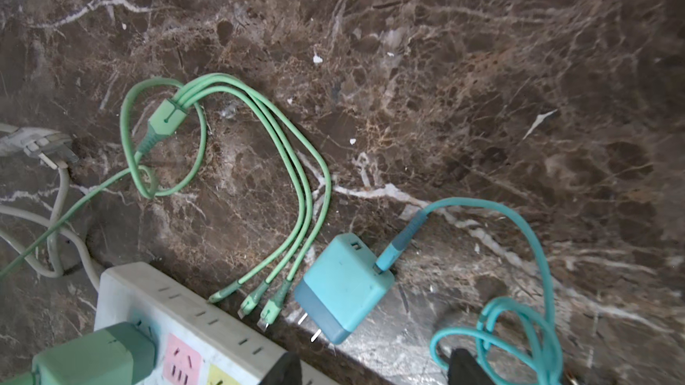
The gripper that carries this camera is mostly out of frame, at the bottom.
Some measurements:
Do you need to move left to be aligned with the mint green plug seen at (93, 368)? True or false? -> True
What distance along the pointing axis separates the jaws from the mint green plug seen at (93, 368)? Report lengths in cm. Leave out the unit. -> 4.1
